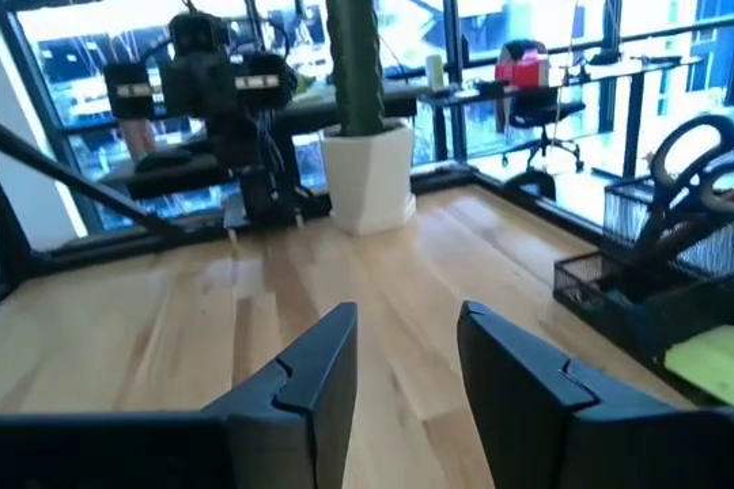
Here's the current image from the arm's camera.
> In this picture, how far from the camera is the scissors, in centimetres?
Estimated at 33.3 centimetres.
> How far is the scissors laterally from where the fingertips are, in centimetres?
That's 23.3 centimetres to the right.
